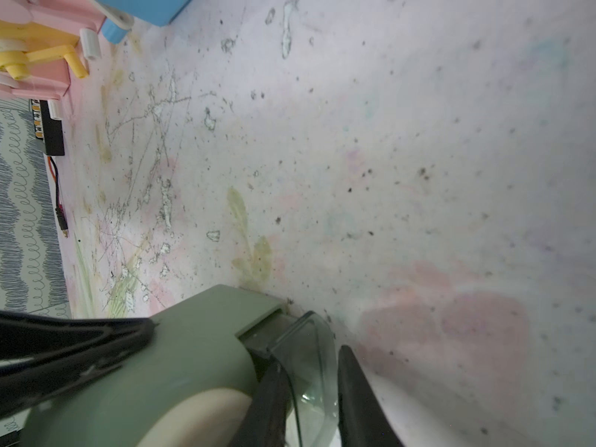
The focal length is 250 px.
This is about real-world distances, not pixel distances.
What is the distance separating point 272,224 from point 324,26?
0.262ft

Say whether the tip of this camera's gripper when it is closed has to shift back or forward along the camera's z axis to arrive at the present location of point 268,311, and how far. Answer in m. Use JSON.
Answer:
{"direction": "forward", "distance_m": 0.018}

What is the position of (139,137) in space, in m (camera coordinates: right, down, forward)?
(-0.127, -0.065, 0.207)

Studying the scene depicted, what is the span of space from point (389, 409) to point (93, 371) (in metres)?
0.104

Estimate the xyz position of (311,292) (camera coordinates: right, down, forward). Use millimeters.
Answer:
(7, 29, 114)

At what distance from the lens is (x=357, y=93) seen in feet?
0.289

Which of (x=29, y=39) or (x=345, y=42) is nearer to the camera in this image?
(x=345, y=42)

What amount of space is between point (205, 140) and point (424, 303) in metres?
0.139

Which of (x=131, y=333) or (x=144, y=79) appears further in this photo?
(x=144, y=79)

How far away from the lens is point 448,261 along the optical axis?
7.7cm

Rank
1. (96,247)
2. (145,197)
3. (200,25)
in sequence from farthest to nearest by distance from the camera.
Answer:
(96,247), (145,197), (200,25)

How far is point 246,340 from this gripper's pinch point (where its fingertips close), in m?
0.026

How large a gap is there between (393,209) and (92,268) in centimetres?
42.3

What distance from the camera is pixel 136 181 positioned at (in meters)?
0.223

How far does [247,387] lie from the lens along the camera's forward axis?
90 mm

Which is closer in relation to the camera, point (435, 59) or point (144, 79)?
point (435, 59)

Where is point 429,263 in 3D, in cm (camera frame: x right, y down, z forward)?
(4.3, 1.2, 8.0)

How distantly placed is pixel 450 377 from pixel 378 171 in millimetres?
69

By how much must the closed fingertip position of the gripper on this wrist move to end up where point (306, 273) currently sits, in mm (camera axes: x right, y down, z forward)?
(-1, -28, 19)

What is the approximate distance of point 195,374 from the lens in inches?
3.30

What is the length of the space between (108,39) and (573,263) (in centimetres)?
24.7

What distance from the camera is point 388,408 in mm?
97

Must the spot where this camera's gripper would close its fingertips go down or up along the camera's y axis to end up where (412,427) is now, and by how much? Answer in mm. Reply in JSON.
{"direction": "down", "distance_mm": 22}

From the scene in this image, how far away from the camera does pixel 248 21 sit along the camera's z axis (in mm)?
117

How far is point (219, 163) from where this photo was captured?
0.145 metres

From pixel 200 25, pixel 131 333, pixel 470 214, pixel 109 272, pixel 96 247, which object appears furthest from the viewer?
pixel 96 247

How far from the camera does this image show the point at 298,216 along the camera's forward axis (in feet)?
0.371
